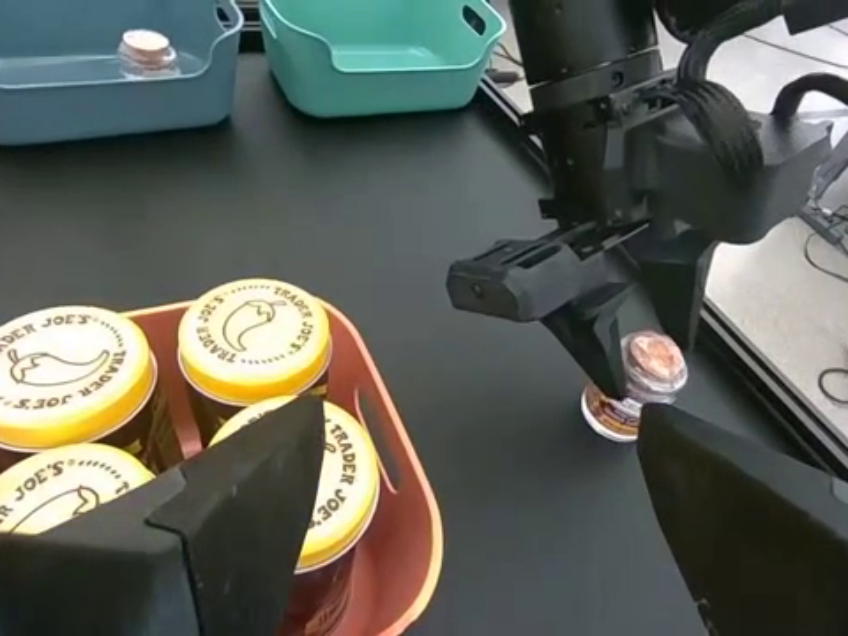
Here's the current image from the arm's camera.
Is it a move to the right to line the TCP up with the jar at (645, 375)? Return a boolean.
True
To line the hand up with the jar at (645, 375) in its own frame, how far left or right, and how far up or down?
The gripper should go 9.8 centimeters right and 7.2 centimeters down.
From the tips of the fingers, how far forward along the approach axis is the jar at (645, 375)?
16.6 centimeters from the fingertips.
